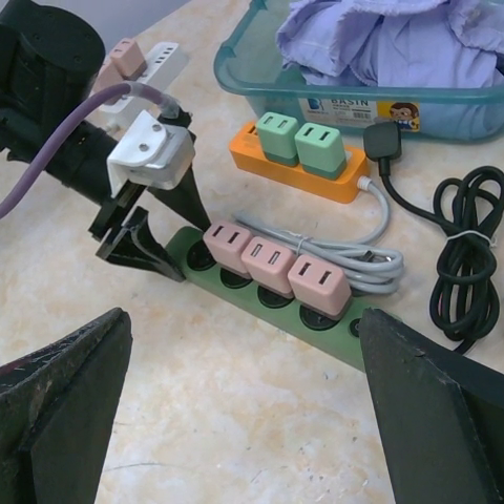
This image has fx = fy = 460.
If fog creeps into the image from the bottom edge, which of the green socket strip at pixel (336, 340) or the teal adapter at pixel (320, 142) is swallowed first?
The green socket strip.
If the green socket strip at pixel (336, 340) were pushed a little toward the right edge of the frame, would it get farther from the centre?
Yes.
